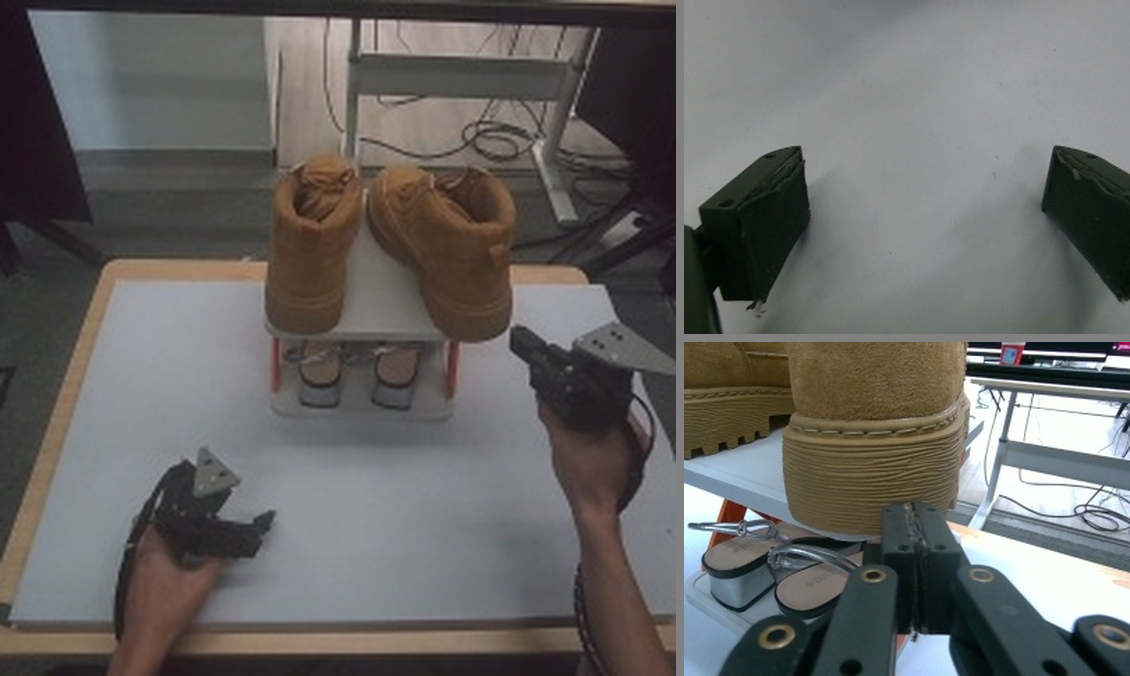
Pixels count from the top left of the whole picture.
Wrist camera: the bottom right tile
What is the distance between the camera and the spot at pixel (x=1129, y=487)? Answer in a sentence. The depth at the spot at pixel (x=1129, y=487) is 152.0 centimetres.
Calculate the distance from the sandal at (x=814, y=587) to the spot at pixel (x=811, y=417). Answer in a sentence. The straight-line distance between the sandal at (x=814, y=587) and the spot at pixel (x=811, y=417) is 17.7 centimetres.
Report the point-to-point distance between the spot at pixel (x=1087, y=526) and the spot at pixel (x=928, y=446). Answer in a sentence. The spot at pixel (x=928, y=446) lies at a distance from the spot at pixel (x=1087, y=526) of about 184.0 centimetres.
